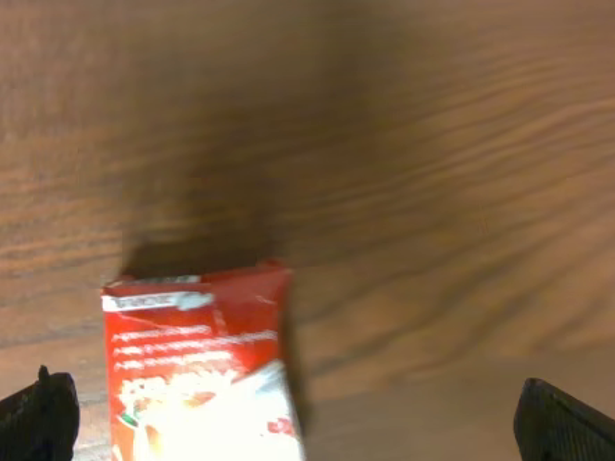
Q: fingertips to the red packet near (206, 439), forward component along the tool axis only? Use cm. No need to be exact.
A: 4 centimeters.
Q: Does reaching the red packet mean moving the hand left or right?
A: Left.
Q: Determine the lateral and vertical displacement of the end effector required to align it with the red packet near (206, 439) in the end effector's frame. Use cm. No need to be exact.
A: 3 centimeters to the left, then 5 centimeters down.
